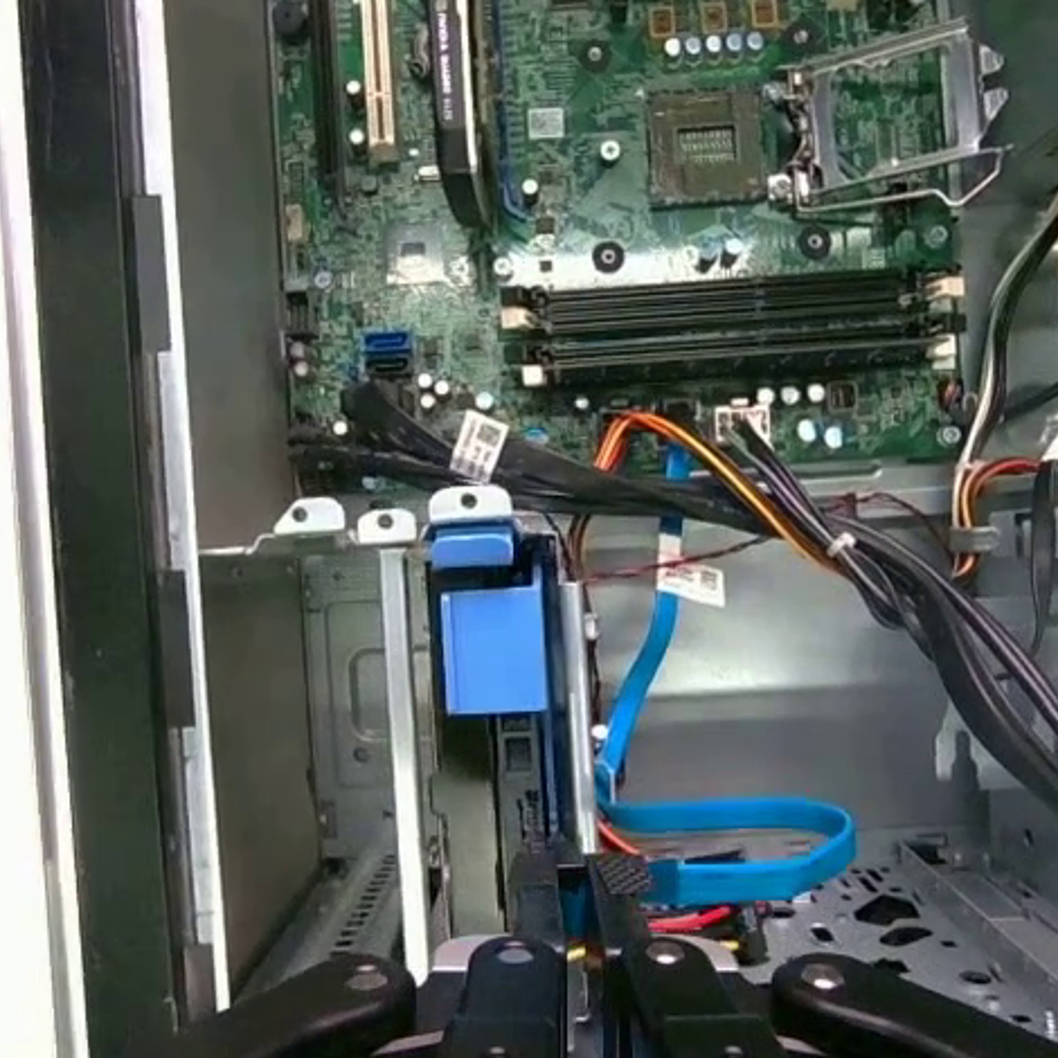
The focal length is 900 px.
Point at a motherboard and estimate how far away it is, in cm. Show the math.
Location: (550, 230)
Edge pixels: (284, 232), (953, 232)
Span in the image = 953 - 284 = 669 px
Physical span ~ 24.5 cm
Depth = focal length * physical span / span in the image = 900 * 24.5 / 669 = 33.0 cm
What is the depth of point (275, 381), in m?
0.313
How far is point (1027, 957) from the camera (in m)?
0.240
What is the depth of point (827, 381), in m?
0.322
